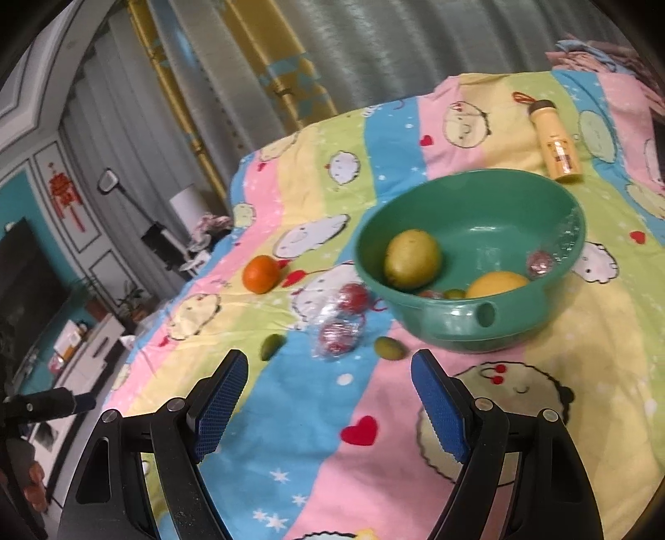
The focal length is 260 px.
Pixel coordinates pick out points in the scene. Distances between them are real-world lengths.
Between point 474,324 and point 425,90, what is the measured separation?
916mm

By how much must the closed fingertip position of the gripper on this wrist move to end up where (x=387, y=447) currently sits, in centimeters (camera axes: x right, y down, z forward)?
(3.7, 7.3, 1.4)

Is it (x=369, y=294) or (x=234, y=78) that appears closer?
(x=369, y=294)

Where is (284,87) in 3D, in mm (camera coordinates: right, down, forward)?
(-180, -758, 765)

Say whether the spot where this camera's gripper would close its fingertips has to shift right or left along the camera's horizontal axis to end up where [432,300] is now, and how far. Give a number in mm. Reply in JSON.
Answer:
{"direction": "right", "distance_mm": 55}

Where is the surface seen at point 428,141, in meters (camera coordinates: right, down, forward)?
(0.186, -0.271, 0.405)

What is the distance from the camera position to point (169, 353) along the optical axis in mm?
381

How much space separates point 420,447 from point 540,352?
0.365 ft

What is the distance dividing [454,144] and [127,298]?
2674mm

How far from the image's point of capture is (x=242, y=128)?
931mm

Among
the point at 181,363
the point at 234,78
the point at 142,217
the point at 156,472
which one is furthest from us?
the point at 142,217

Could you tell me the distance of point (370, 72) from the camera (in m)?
0.669

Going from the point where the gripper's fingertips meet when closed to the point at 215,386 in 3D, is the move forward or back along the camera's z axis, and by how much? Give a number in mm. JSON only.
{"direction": "back", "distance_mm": 47}

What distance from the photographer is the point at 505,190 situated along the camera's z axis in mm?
218

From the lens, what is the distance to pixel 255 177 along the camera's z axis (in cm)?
64.6

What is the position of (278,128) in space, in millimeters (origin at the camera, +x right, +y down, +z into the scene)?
(-229, -678, 958)

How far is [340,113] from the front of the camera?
84.0 cm

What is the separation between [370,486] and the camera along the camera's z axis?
122mm

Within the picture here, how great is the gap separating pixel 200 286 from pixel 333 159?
41.8cm

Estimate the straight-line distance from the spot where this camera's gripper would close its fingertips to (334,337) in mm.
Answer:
96

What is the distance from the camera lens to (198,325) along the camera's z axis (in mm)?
408

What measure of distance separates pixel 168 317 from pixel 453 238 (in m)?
0.564

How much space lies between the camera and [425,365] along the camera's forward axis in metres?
0.099

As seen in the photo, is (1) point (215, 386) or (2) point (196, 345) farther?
(2) point (196, 345)

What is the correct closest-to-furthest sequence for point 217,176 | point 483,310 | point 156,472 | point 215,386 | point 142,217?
point 215,386
point 483,310
point 156,472
point 217,176
point 142,217

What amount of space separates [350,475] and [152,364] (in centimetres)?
41.7

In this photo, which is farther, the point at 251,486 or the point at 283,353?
the point at 283,353
